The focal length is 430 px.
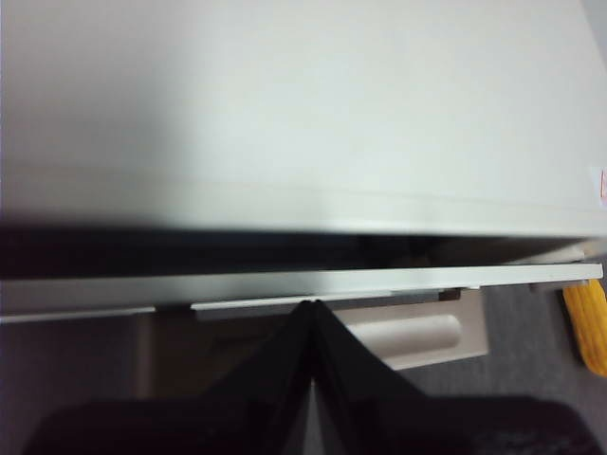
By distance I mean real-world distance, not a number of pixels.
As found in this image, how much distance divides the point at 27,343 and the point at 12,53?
0.21 m

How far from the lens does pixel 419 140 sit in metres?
0.16

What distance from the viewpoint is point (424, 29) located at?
185 millimetres

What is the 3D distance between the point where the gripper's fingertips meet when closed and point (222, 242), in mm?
37

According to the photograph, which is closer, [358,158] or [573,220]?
[358,158]

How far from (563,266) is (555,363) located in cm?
32.2

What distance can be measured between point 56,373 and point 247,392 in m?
0.23

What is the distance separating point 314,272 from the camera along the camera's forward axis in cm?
12.7

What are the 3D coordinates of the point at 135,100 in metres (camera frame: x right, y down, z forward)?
(-0.046, -0.034, 0.114)

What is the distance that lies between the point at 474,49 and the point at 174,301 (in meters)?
0.17

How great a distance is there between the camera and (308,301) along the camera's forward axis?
12.7 centimetres

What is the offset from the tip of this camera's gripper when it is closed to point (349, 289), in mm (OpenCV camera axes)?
(11, -11, 9)

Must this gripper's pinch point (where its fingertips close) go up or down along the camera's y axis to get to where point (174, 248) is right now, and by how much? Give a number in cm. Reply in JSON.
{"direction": "up", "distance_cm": 2.4}

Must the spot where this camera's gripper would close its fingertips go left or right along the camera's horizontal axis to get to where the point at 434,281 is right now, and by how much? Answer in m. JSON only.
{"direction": "right", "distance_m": 0.042}

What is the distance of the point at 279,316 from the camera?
17.5 cm

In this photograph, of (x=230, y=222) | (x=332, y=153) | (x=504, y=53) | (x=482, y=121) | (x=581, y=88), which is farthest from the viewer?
(x=581, y=88)

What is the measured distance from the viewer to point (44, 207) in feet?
0.32

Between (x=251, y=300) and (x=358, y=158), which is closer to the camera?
(x=251, y=300)

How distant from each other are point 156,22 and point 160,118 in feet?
0.10

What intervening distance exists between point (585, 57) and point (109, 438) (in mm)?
298

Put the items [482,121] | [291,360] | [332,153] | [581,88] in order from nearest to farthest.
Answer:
[291,360] → [332,153] → [482,121] → [581,88]

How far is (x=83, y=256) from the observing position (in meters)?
0.12

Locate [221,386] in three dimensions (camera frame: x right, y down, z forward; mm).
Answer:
(-17, 31, 83)

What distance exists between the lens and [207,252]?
0.437 feet

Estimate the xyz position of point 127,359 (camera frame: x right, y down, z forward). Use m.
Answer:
(-0.116, 0.084, 0.275)

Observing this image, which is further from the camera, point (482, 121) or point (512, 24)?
point (512, 24)

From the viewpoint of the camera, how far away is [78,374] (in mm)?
261
